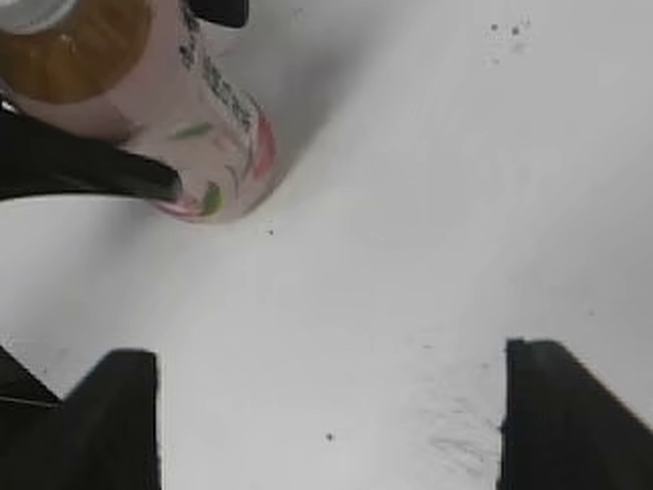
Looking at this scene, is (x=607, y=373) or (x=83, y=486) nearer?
(x=83, y=486)

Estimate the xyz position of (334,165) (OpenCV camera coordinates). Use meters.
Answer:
(0.004, -0.037, 0.456)

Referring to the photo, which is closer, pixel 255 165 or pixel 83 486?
pixel 83 486

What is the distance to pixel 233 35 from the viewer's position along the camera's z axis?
1.554ft

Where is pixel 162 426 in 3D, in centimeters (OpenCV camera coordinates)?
(-7.4, 8.1, 45.1)

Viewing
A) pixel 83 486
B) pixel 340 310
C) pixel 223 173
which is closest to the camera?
pixel 83 486

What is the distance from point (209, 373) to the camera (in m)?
0.450

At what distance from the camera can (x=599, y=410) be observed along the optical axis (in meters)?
0.099

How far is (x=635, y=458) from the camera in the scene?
90mm

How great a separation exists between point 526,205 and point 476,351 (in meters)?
0.068

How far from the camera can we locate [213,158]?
0.370 m

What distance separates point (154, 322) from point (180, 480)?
0.071m

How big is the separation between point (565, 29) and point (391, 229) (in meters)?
0.121

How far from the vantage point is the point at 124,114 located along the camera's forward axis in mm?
296

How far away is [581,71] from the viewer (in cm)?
44.3

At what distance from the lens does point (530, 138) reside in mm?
442

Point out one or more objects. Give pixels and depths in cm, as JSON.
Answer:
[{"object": "bottle", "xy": [128, 69], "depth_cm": 28.6}]

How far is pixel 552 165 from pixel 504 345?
0.083 m
